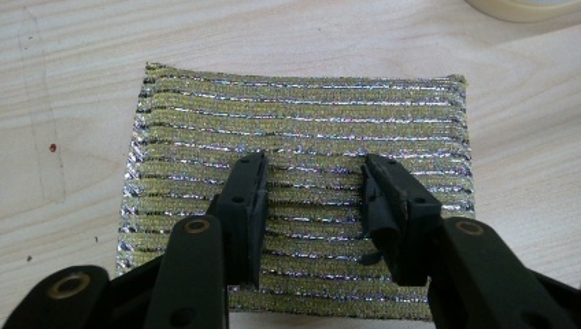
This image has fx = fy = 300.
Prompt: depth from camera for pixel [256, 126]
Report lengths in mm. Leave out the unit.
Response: 123

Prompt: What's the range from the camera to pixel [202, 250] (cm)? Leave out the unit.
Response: 6.1

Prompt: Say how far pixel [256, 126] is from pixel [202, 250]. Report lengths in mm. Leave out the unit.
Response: 70

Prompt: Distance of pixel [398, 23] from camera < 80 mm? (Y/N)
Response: N.

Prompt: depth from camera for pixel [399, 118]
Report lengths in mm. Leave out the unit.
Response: 125

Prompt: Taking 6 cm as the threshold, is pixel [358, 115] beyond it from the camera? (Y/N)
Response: Y.

